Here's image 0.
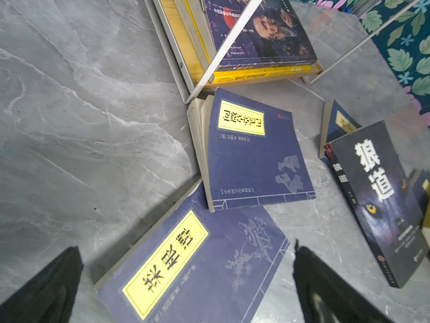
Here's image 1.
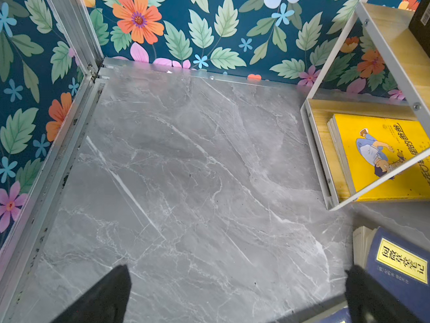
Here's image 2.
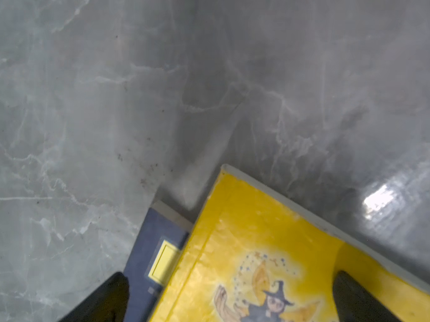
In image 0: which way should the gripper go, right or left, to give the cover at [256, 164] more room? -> Left
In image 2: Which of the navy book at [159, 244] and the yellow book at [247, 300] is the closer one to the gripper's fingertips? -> The yellow book
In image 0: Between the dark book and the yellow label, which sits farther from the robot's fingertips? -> The dark book
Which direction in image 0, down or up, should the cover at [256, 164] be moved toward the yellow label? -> Down
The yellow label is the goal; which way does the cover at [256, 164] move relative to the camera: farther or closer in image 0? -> Closer
